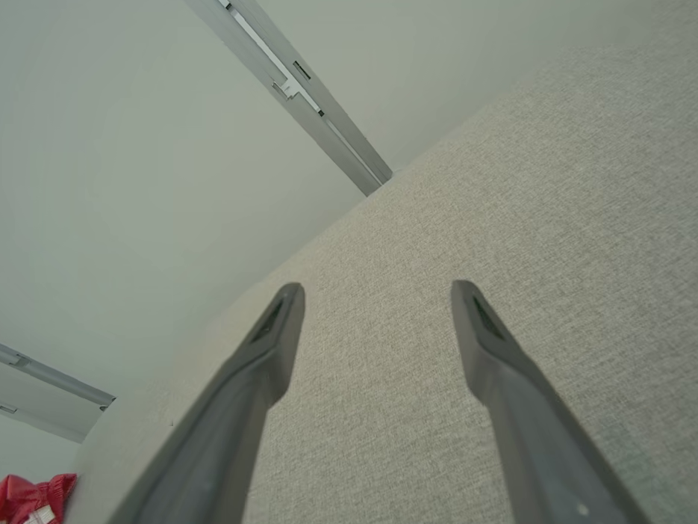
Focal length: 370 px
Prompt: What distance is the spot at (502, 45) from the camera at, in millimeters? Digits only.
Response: 593

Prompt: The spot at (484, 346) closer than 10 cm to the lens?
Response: Yep.

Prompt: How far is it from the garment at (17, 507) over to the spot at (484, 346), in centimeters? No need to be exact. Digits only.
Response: 60

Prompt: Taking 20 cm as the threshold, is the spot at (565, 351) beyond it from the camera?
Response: Nope.

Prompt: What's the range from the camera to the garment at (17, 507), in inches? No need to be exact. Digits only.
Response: 17

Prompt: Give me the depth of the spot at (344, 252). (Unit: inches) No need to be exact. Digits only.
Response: 14

